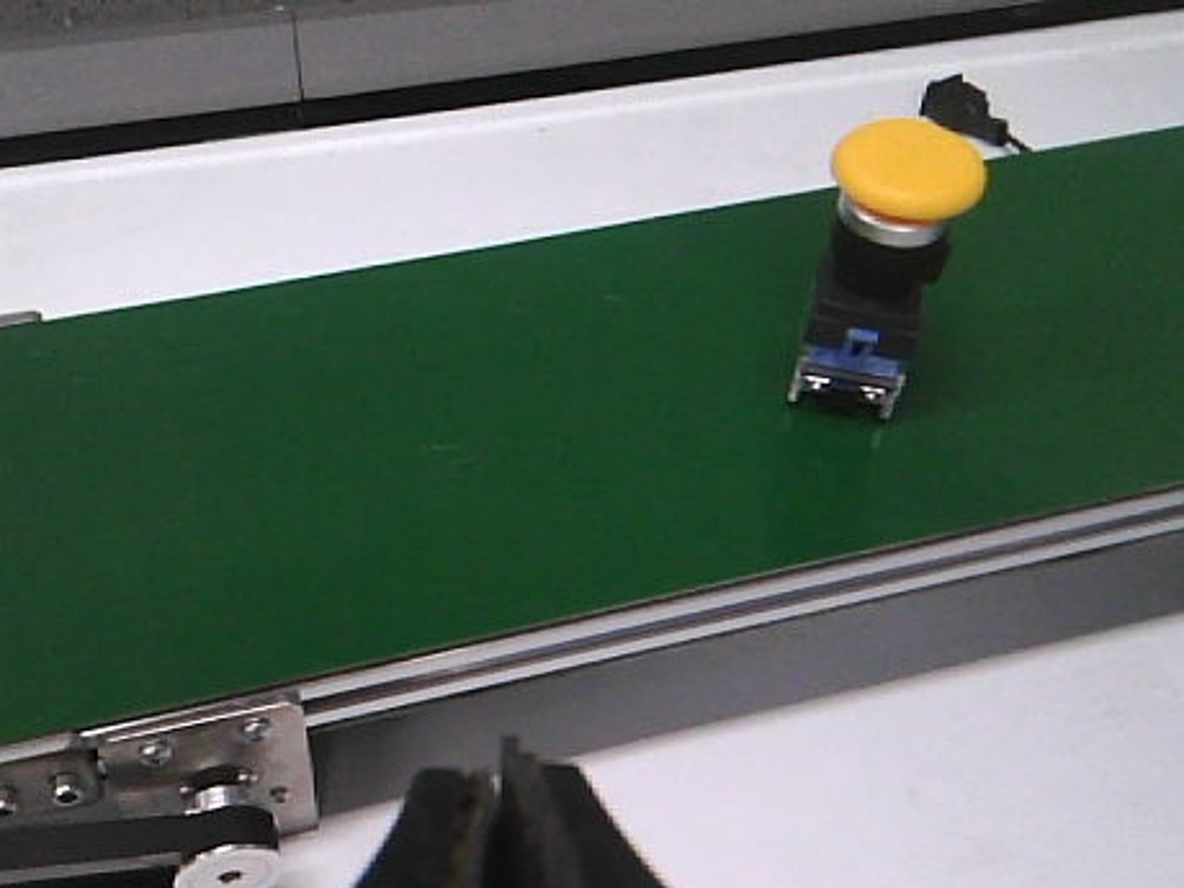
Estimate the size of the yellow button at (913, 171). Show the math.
Physical size ≈ 3.5 cm
Endpoints: (835, 171), (984, 171)
Size in the image = 984 - 835 = 149 px
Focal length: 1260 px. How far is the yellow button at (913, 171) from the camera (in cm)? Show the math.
Distance = focal length · physical size / size in the image = 1260 · 3.5 / 149 = 29.6 cm
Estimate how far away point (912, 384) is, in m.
0.372
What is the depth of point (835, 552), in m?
0.334
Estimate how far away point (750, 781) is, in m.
0.371
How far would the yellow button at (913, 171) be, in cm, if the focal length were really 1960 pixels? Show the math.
Distance = focal length · physical size / size in the image = 1960 · 3.5 / 149 = 46.0 cm
